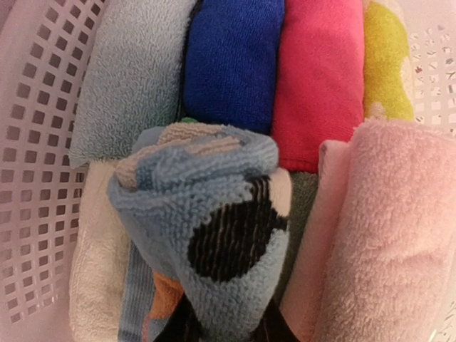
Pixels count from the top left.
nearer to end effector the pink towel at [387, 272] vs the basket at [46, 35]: The pink towel
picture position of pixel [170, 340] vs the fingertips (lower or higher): Lower
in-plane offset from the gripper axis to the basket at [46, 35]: Left: 3.5 inches, then up: 4.3 inches
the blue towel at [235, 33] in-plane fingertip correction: Right: 0.2 inches, then up: 4.0 inches
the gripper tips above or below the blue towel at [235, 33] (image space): Below
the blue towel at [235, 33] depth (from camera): 4.3 inches
